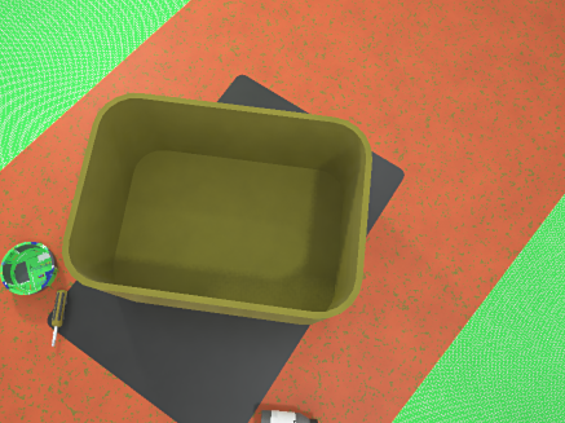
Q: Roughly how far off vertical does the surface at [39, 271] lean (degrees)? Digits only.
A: 90
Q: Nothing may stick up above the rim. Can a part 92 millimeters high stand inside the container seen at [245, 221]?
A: Yes.
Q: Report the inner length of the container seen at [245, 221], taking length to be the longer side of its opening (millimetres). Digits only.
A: 393
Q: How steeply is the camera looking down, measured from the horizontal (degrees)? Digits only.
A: 73
